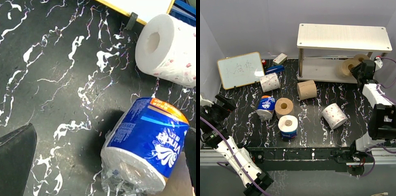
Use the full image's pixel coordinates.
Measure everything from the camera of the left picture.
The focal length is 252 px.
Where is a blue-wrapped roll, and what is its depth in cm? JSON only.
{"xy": [151, 143], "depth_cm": 33.8}
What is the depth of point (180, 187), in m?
0.374
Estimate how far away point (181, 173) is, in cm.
39.1
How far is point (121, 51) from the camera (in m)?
0.471
